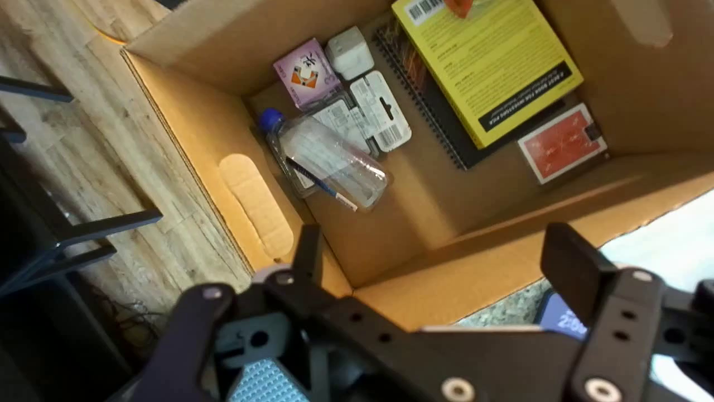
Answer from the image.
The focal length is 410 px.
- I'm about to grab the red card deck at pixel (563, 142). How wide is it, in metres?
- Side to side, the width of the red card deck at pixel (563, 142) is about 0.067 metres.
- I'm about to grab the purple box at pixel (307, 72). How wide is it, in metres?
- Side to side, the width of the purple box at pixel (307, 72) is about 0.061 metres.
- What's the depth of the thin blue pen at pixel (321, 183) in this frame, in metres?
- Looking through the camera, the thin blue pen at pixel (321, 183) is about 0.540 metres away.
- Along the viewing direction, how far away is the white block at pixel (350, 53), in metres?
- Looking through the camera, the white block at pixel (350, 53) is about 0.494 metres away.
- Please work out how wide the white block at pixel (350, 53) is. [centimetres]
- The physical width of the white block at pixel (350, 53) comes out to 5.0 centimetres.
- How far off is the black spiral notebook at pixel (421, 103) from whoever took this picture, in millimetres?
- Looking through the camera, the black spiral notebook at pixel (421, 103) is about 538 millimetres away.
